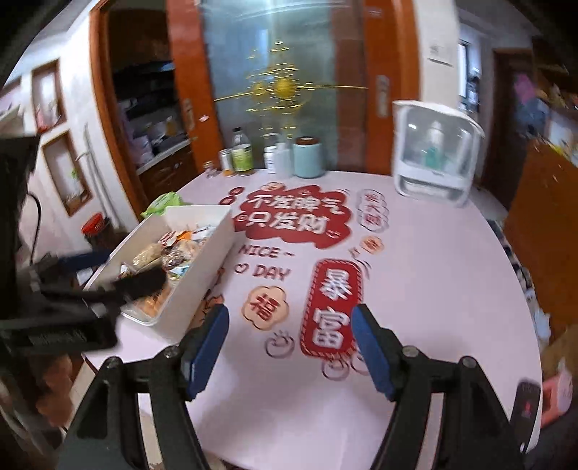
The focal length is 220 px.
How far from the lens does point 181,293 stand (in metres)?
0.323

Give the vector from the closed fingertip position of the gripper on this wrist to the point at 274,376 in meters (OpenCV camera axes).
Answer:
(-0.024, 0.149, 0.152)

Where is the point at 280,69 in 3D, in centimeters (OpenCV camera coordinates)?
(-3.5, -65.1, 61.1)

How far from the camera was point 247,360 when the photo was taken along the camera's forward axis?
11.92 inches

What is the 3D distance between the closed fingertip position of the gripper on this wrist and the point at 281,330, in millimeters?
232

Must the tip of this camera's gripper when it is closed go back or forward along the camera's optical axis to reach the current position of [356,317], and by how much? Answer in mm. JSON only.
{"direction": "back", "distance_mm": 22}

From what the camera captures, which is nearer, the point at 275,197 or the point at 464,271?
the point at 464,271

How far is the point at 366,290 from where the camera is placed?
0.382m

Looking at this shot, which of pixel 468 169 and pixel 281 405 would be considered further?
pixel 468 169

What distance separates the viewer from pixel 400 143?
523mm

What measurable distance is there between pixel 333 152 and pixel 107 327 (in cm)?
88.5

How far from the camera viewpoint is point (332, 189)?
0.683m

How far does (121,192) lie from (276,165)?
48.42 inches

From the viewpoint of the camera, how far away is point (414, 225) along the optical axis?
20.02 inches

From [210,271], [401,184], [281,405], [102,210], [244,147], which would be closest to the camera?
[281,405]

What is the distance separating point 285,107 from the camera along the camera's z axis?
28.00 inches

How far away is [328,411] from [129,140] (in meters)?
1.703

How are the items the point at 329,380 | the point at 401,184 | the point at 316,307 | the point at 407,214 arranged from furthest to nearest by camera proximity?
the point at 401,184 > the point at 407,214 > the point at 316,307 > the point at 329,380

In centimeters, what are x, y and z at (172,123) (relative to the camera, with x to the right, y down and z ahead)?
(-106.1, -113.3, 155.2)

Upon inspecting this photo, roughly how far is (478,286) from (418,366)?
452 millimetres

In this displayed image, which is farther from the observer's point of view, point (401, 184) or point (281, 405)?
point (401, 184)

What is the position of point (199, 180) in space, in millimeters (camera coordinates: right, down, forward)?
(-396, -296, 874)

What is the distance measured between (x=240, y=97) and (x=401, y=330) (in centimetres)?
92.3

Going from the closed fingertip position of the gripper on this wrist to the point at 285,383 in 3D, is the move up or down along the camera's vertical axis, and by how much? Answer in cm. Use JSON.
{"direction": "down", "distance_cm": 15.5}

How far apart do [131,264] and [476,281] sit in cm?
79.7

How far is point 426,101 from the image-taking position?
51.8cm

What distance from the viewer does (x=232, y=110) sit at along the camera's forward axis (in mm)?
760
